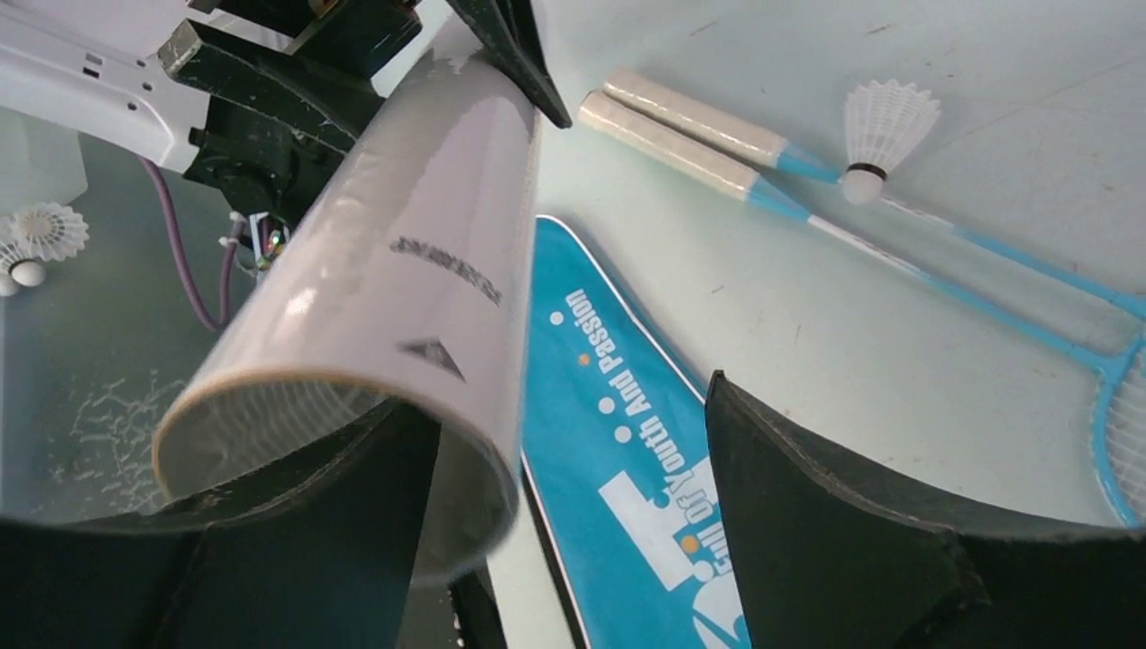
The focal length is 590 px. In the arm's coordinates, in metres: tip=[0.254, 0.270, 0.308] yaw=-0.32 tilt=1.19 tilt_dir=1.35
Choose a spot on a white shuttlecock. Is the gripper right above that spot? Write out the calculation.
White shuttlecock: pixel (889, 108)
Where the gripper would land: (571, 390)
Gap right in the image: about 0.160 m
Gap up in the image: about 0.225 m
Image right, in the arm's axes = (cos(yaw), sin(yaw)) = (cos(-0.32), sin(-0.32)) = (0.949, -0.315)
Image up, in the arm's axes = (-sin(yaw), cos(yaw)) = (0.315, 0.949)
Move = gap right * image right + gap up * image up = 0.160 * (0.949, -0.315) + 0.225 * (0.315, 0.949) = (0.223, 0.163) m
Target = tip + move = (0.254, 0.270) + (0.223, 0.163) = (0.477, 0.433) m
Length of the move = sqrt(0.223^2 + 0.163^2) = 0.276 m
Lined up (within 0.02 m)? 0.276 >= 0.02, so no
